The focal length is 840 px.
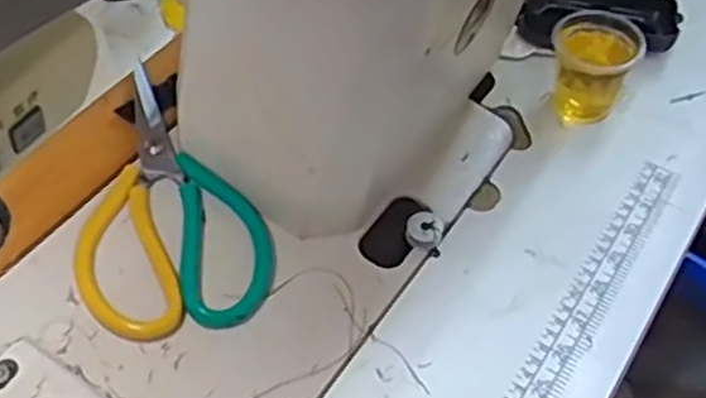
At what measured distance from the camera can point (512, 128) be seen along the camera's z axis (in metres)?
0.568

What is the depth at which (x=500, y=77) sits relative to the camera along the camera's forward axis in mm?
593

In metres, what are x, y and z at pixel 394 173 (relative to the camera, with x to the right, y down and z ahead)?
(0.025, -0.015, 0.511)

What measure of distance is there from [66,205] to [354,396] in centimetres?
20.2

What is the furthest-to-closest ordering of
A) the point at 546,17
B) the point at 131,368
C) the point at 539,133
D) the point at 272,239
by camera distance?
the point at 546,17 → the point at 539,133 → the point at 272,239 → the point at 131,368

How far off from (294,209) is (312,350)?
8.3 centimetres

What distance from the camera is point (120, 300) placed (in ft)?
1.514

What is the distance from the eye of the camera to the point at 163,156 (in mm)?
509

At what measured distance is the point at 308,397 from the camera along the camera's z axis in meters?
0.446

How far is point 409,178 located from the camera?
519 millimetres

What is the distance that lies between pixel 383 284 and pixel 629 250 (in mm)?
150

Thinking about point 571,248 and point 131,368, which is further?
point 571,248

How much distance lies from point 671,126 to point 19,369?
0.425 m

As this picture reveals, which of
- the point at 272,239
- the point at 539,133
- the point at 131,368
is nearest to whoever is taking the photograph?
the point at 131,368

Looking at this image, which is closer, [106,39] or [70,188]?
[70,188]

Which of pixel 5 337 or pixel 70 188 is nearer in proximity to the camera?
pixel 5 337

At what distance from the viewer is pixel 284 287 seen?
479 mm

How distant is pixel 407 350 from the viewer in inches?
18.23

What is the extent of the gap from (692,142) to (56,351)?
41.0 cm

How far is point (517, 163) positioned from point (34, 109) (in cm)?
39.9

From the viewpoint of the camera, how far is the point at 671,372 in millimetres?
1188

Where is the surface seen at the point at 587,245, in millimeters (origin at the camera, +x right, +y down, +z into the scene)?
(142, 28, 504)

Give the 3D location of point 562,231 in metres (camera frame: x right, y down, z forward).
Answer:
(0.128, 0.020, 0.511)
